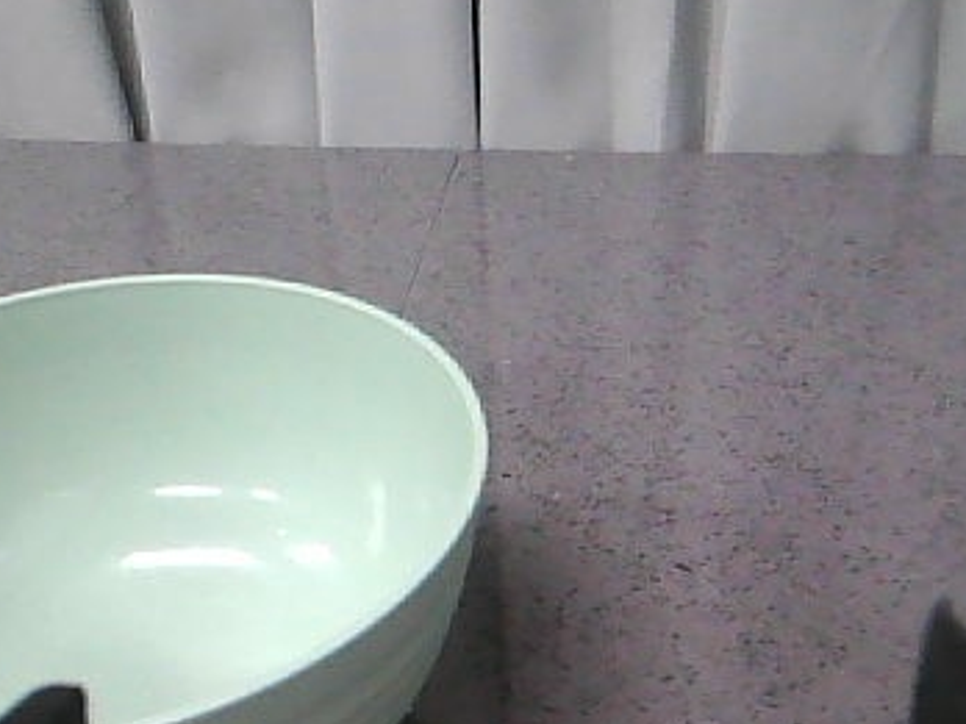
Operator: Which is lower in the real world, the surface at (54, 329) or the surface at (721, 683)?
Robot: surface at (721, 683)
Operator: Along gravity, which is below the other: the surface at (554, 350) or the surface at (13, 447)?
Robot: surface at (554, 350)
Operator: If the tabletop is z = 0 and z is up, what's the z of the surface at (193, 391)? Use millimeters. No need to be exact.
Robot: 63
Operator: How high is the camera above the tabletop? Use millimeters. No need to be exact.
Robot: 286
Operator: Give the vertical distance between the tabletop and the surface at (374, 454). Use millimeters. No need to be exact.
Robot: 56
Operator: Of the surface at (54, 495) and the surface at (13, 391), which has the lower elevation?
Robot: surface at (54, 495)
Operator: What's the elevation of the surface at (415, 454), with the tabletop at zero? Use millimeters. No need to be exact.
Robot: 67
